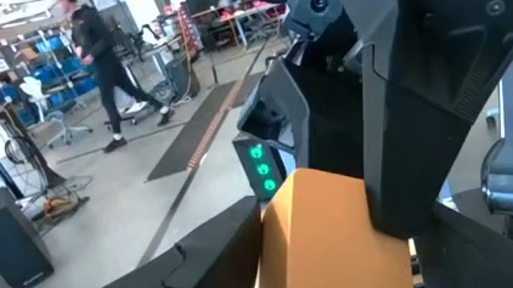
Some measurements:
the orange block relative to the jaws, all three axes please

0.1 in to the left; 0.1 in down; 0.9 in back

